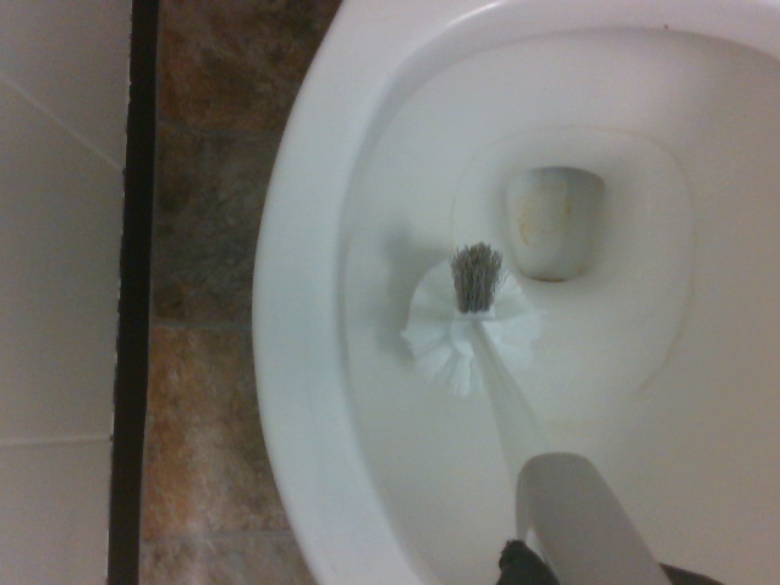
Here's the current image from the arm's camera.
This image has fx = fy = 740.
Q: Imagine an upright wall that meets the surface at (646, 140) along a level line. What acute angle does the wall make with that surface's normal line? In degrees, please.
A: 75 deg.
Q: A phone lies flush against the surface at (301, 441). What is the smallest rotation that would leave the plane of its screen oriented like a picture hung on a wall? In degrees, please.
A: 86 deg.
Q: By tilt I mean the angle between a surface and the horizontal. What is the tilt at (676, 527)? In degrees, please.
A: 40 deg.
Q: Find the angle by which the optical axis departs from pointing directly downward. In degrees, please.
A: 9 deg.
